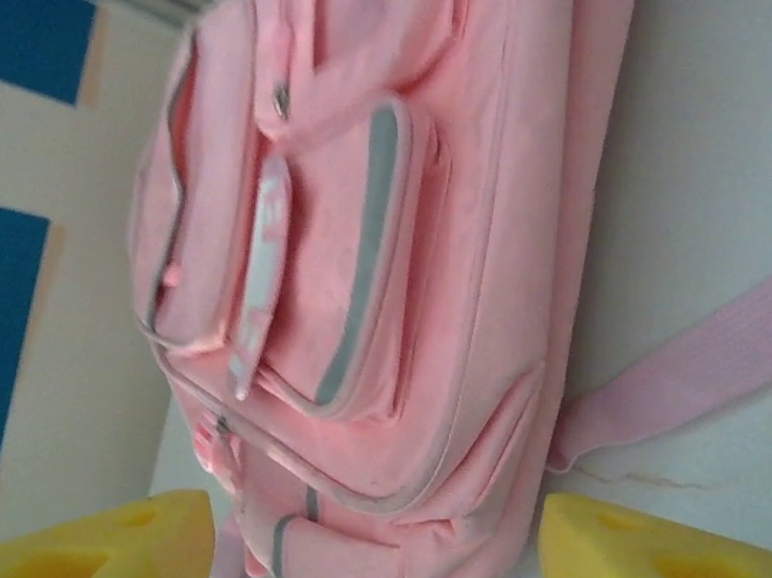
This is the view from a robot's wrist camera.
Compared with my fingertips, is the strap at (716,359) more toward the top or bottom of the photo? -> top
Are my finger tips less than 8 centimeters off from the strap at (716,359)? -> no
